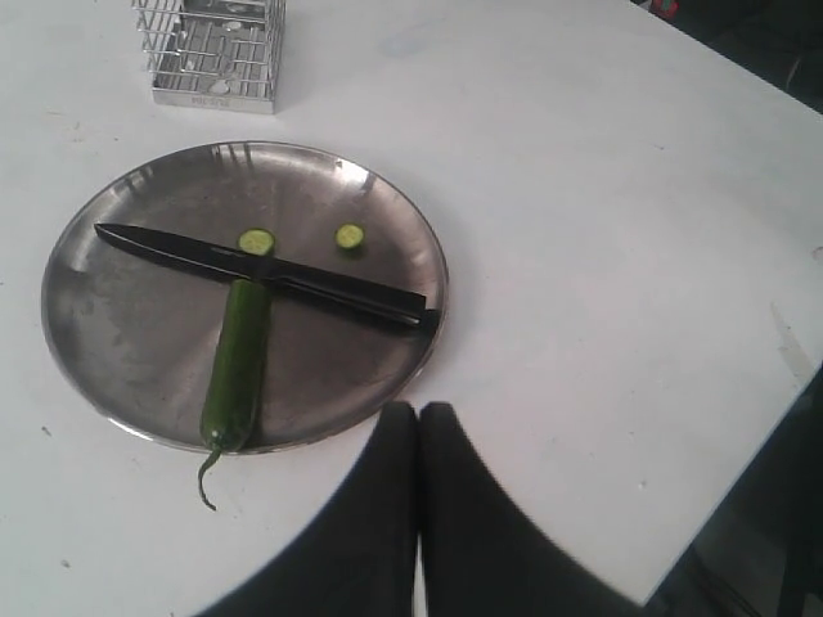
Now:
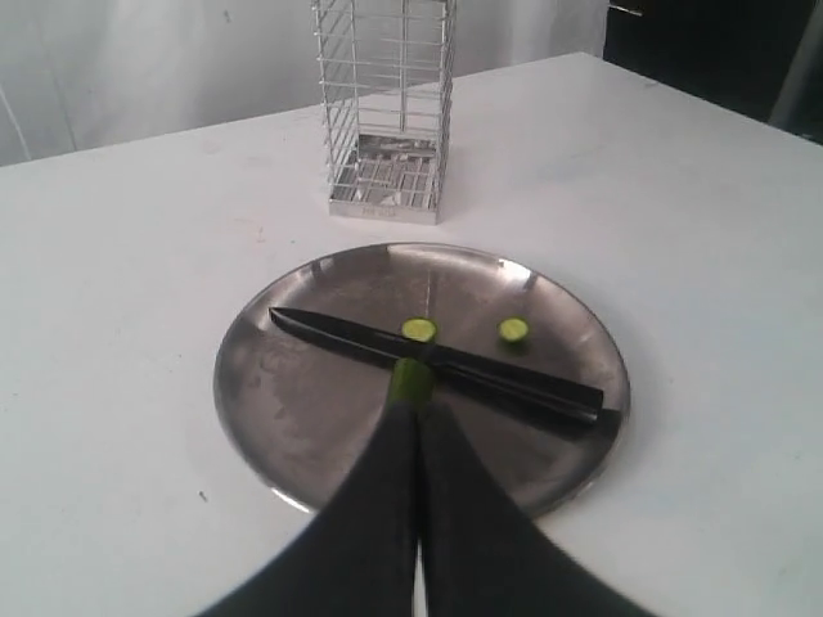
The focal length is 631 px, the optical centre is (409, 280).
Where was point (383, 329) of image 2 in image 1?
[220, 244]
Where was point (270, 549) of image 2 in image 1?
[119, 473]
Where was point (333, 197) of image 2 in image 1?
[156, 84]
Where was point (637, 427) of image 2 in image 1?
[454, 323]
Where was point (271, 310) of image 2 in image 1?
[98, 227]
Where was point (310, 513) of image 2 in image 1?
[151, 440]
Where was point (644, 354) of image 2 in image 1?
[467, 251]
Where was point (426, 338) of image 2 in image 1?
[263, 251]
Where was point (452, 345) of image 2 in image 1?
[289, 258]
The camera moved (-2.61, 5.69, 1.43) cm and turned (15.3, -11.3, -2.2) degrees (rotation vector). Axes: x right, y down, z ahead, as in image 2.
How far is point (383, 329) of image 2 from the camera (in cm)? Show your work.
In image 1: (220, 244)
Lens distortion: small
Without the rotation = (220, 244) rotated by (-15.3, 11.3, 2.2) degrees = (346, 408)
Shift in y = 408 - 329 = 79 px
Pixels from centre = 408 - 280 = 128 px
Depth = (focal length * move down - pixels from centre * move ahead) / shift = (631 * 5.69 - 128 * 1.43) / 79 = (3590.39 - 183.04) / 79 = 3407.35 / 79 = 43.1 cm
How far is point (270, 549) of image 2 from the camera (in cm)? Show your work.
In image 1: (119, 473)
Lens distortion: small
Without the rotation = (119, 473) rotated by (-15.3, 11.3, 2.2) degrees = (224, 646)
Shift in y = 646 - 549 = 97 px
Pixels from centre = 646 - 280 = 366 px
Depth = (focal length * move down - pixels from centre * move ahead) / shift = (631 * 5.69 - 366 * 1.43) / 97 = (3590.39 - 523.38) / 97 = 3067.01 / 97 = 31.6 cm
